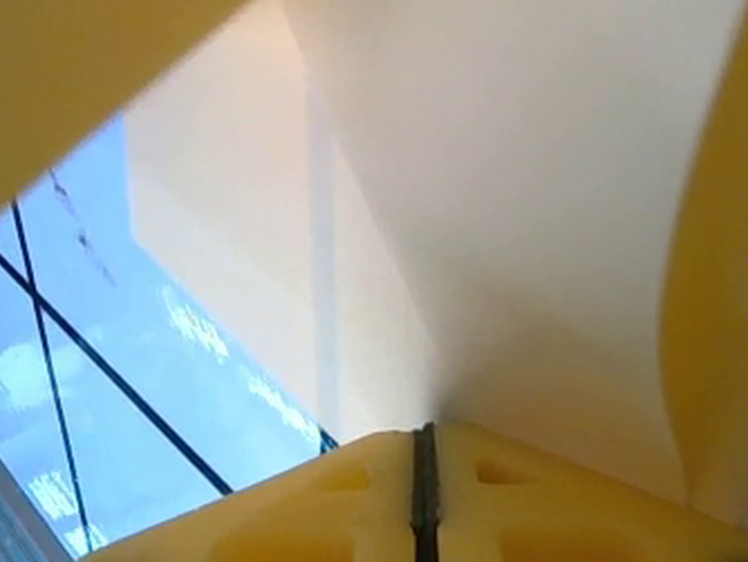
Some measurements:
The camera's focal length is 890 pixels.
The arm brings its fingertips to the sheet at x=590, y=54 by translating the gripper 1 centimetre right, 5 centimetres up and 1 centimetre back.
